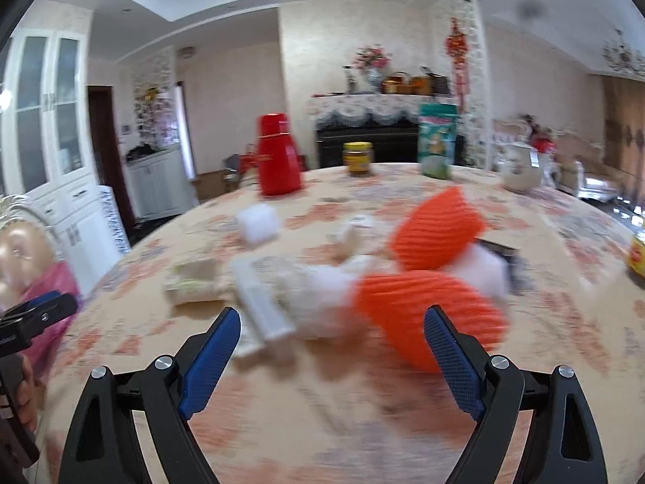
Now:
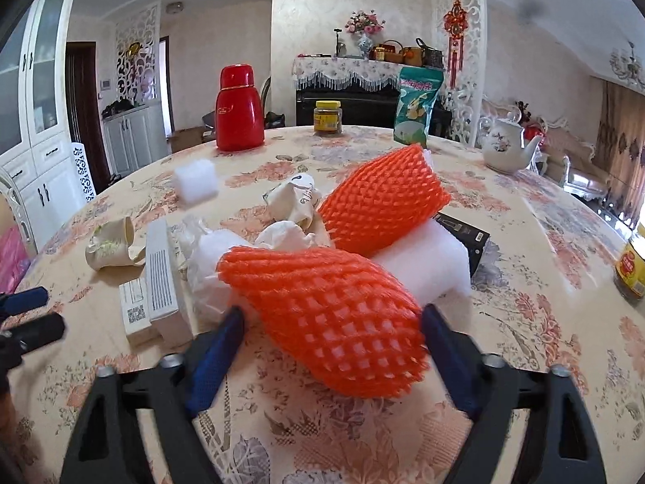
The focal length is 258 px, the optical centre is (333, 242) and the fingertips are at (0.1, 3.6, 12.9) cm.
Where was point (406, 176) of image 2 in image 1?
[454, 214]
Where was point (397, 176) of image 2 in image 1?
[447, 214]
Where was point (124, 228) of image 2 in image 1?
[211, 267]
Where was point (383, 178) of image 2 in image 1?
[437, 216]
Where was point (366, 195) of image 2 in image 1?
[426, 231]
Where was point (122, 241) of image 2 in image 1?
[207, 279]
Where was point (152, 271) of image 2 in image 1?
[253, 303]
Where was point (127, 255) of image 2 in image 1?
[212, 291]
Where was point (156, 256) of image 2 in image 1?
[254, 290]
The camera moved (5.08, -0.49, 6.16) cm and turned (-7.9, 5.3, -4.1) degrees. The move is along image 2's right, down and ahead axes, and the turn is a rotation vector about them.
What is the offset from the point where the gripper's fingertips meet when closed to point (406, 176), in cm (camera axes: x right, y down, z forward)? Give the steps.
Same point in image 1: (454, 214)
Lens distortion: too large to triangulate
Depth by eye ≈ 20.4 cm
Right of the camera ≈ 6.1 cm
Down from the camera ≈ -5.5 cm
Offset = (right, down, depth) - fingertips = (6.1, -5.5, 20.4) - (0.1, 3.6, 12.9) = (6.0, -9.1, 7.5) cm
If I closed now, would that point be between the fingertips? no
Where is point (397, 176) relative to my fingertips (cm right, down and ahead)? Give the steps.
Same point in image 1: (447, 214)
Lens distortion: too large to triangulate
Depth by eye ≈ 20.8 cm
Right of the camera ≈ 5.4 cm
Down from the camera ≈ -5.6 cm
Offset = (right, down, depth) - fingertips = (5.4, -5.6, 20.8) - (0.1, 3.6, 12.9) = (5.3, -9.2, 7.9) cm
If I closed now, would that point be between the fingertips? no
